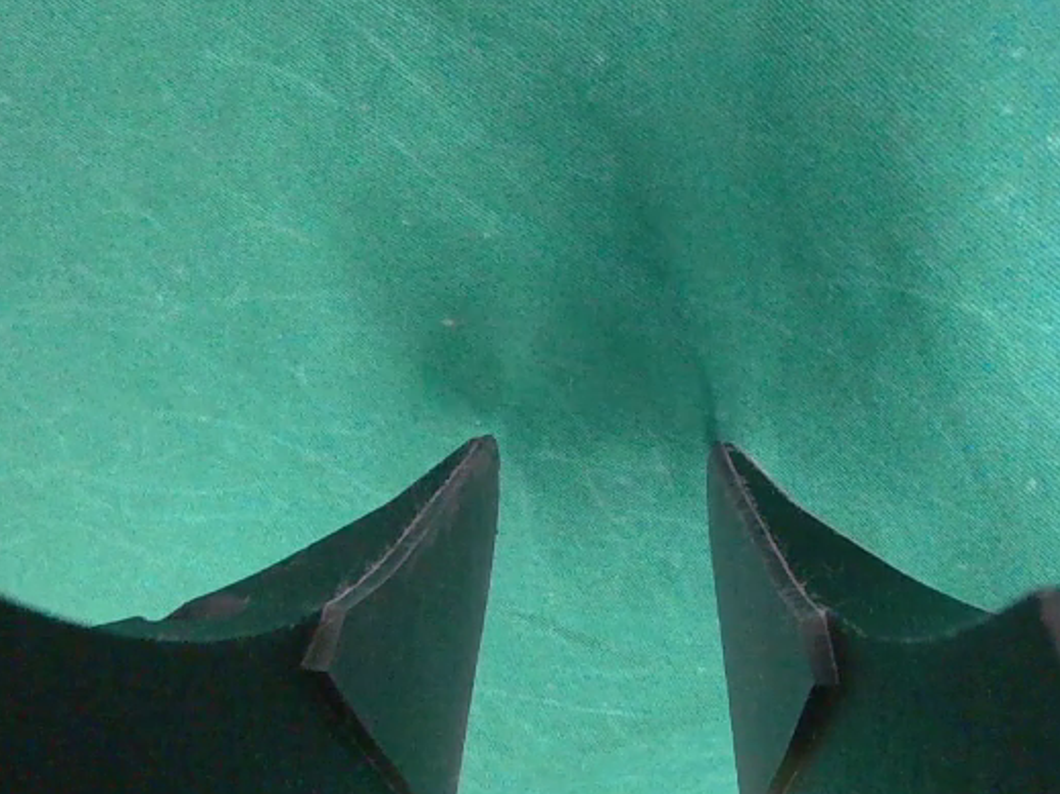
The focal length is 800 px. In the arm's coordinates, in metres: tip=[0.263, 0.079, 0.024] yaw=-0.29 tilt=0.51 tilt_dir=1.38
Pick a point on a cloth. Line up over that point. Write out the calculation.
Cloth: pixel (873, 164)
Going straight down, the gripper lands at: (607, 432)
Error right in the picture ≈ 0.046 m
Error up in the picture ≈ 0.053 m
Picture right, in the arm's axes = (cos(yaw), sin(yaw)) = (cos(-0.29), sin(-0.29)) = (0.958, -0.286)
Picture up, in the arm's axes = (-sin(yaw), cos(yaw)) = (0.286, 0.958)
Move = error right · picture right + error up · picture up = 0.046 · (0.958, -0.286) + 0.053 · (0.286, 0.958) = (0.059, 0.038) m
Target = tip + move = (0.263, 0.079) + (0.059, 0.038) = (0.322, 0.117) m
Distance to move = √(0.059² + 0.038²) = 0.070 m
Lined up to begin with (within 0.02 m)? 0.070 ≥ 0.02, so no
